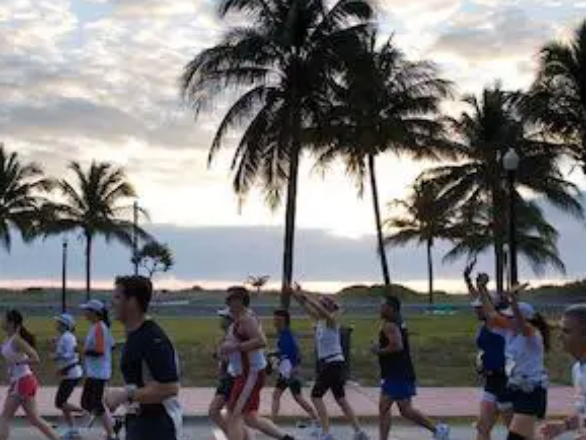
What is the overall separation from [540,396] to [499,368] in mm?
1028

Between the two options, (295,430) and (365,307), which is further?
(365,307)

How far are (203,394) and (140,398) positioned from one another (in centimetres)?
1169

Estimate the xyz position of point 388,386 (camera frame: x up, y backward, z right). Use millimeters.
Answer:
(-1893, -11489, 1075)

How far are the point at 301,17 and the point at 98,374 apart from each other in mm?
19535

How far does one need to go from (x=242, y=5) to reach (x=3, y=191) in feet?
104

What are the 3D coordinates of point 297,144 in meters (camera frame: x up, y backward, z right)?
(2.25, -29.67, 0.10)

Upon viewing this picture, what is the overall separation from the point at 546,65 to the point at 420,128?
5.07 metres

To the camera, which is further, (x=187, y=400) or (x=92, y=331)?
(x=187, y=400)

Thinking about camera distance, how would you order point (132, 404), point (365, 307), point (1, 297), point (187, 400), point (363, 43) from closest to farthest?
point (132, 404) < point (187, 400) < point (363, 43) < point (365, 307) < point (1, 297)

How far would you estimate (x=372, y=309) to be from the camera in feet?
177

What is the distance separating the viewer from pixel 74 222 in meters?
58.1

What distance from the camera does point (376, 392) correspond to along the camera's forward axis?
725 inches

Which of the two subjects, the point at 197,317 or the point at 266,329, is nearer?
the point at 266,329

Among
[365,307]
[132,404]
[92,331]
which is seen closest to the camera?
[132,404]

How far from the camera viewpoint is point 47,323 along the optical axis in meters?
34.1

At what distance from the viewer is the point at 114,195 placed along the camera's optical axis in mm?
58948

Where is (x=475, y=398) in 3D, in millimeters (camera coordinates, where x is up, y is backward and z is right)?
(-3014, -17169, 3070)

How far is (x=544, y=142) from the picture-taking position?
37.5 m

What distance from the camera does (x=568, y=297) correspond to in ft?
239

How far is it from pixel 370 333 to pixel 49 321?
12.2m

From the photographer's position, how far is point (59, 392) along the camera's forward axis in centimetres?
1268

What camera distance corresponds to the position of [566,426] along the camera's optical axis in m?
6.59
